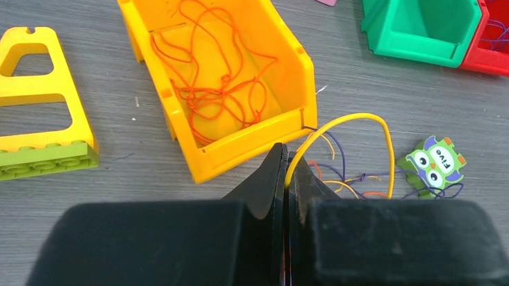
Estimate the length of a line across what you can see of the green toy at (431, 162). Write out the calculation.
Real size ≈ 5.2 cm
Edges: (417, 144), (448, 185)
Apparent size = √((448 - 417)² + (185 - 144)²) = 51 px
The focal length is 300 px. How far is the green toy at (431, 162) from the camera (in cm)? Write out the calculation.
Distance from the camera = focal length × real size / apparent size = 300 × 5.2 / 51 = 30.6 cm
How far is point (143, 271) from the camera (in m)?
0.029
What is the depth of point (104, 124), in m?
0.261
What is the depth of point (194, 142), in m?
0.217
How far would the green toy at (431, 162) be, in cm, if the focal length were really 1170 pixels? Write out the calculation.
Distance from the camera = focal length × real size / apparent size = 1170 × 5.2 / 51 = 119.3 cm
